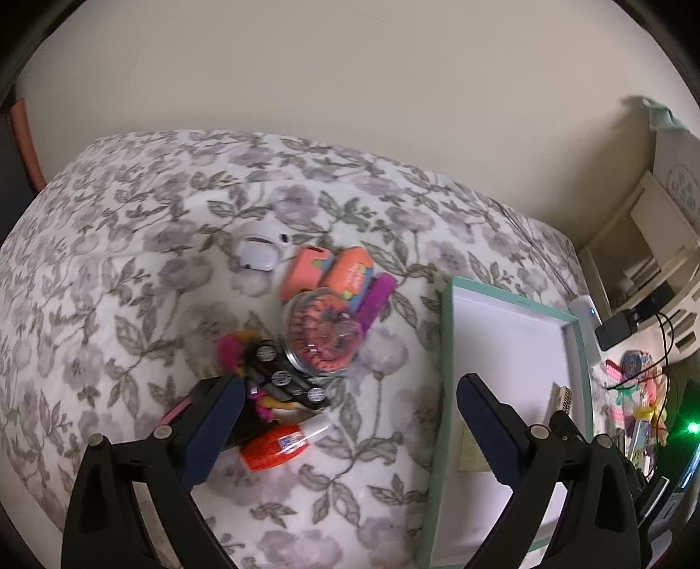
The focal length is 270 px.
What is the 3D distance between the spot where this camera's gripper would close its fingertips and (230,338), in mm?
111

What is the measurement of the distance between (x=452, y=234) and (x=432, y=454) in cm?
28.0

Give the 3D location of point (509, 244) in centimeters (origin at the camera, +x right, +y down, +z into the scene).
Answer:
(25.5, -9.0, 36.7)

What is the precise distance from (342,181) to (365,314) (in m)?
0.214

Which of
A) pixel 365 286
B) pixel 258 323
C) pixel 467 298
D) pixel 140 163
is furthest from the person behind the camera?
pixel 140 163

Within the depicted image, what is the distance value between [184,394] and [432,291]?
0.893 ft

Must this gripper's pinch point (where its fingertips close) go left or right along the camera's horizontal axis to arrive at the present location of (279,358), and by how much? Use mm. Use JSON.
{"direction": "left", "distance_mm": 45}

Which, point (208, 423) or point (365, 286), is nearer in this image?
point (208, 423)

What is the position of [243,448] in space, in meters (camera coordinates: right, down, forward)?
(-0.078, 0.109, 0.167)

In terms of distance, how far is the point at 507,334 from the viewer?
0.916ft

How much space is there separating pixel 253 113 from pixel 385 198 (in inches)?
12.42

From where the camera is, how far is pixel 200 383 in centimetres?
16.4

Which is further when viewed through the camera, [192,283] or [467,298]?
[467,298]

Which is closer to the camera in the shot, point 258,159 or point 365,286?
point 365,286

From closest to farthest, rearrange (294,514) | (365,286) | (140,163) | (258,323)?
(294,514) < (258,323) < (365,286) < (140,163)

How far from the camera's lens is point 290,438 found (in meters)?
0.177

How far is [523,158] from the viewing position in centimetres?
36.8

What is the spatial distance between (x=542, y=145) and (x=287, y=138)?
0.470m

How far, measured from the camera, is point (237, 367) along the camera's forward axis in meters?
0.186

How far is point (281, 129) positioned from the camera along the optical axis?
422 millimetres

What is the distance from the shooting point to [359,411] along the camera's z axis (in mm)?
215

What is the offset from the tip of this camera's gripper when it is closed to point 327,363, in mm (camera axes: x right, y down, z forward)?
(-16, 10, 60)

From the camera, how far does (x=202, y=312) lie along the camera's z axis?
0.233 metres

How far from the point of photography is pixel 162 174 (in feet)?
1.071

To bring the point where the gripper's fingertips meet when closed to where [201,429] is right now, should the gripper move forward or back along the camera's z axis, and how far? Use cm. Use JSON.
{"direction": "back", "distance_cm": 5.9}

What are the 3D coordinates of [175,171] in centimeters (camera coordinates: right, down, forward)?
(-28.2, -21.0, 33.3)

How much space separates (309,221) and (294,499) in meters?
0.292
